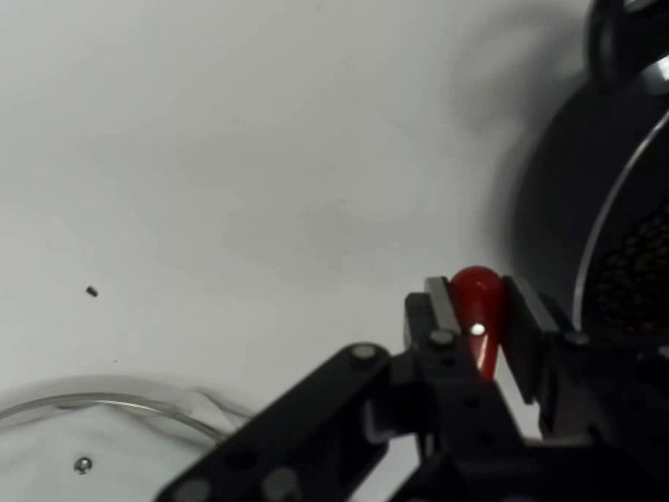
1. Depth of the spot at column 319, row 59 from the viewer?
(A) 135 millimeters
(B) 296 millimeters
(B)
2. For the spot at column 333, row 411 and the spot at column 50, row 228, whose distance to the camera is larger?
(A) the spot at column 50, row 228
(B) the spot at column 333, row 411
(A)
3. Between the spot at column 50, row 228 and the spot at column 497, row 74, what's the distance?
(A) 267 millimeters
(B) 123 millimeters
(A)
